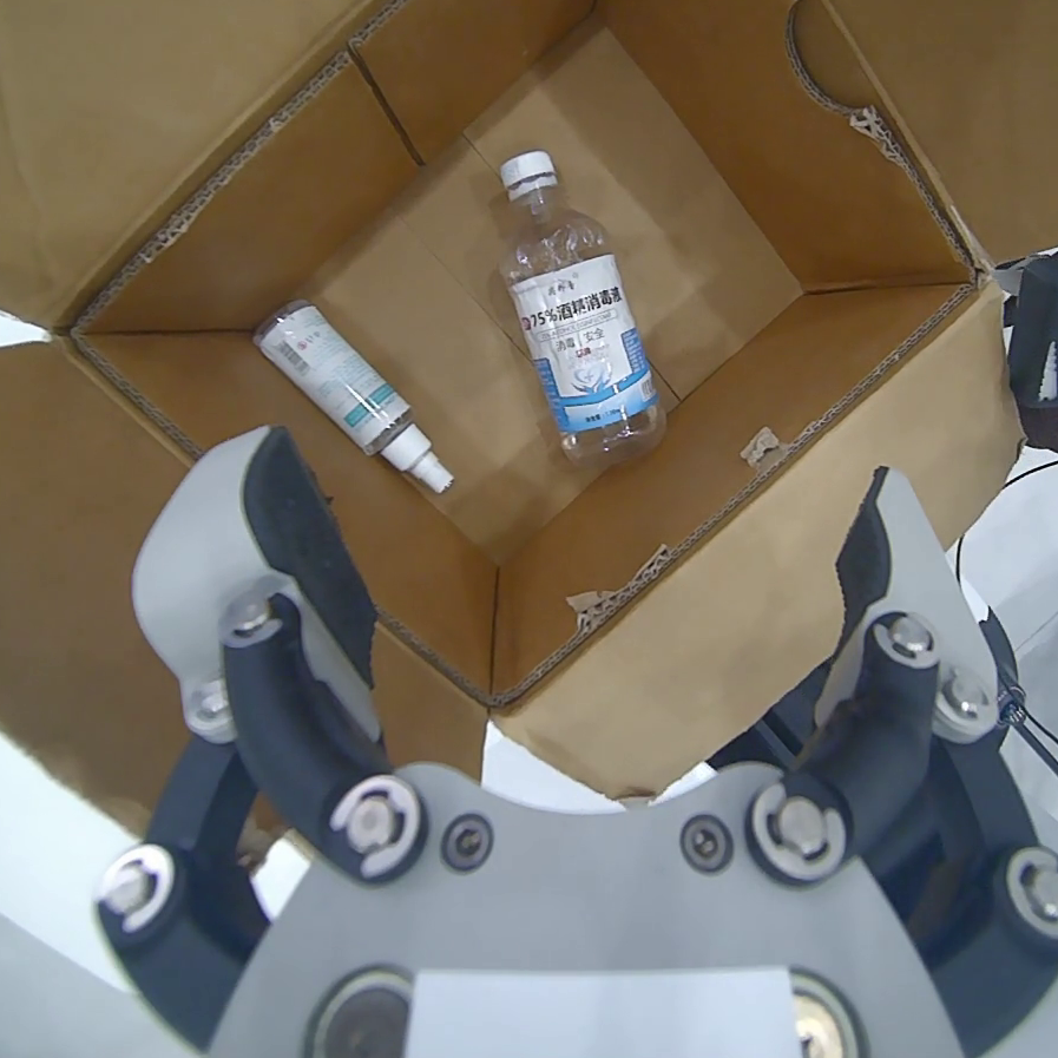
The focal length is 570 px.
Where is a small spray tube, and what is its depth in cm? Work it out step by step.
Pixel: (343, 391)
Edge pixels: (275, 315), (444, 493)
Size in pixels = sqrt((444 - 275)^2 + (493 - 315)^2) = 245 px
Actual size: about 14.1 cm
Depth = focal length * actual size / size in pixels = 570 * 14.1 / 245 = 32.8 cm
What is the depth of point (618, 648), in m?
0.245
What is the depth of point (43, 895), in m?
0.407
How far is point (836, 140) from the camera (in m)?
0.259
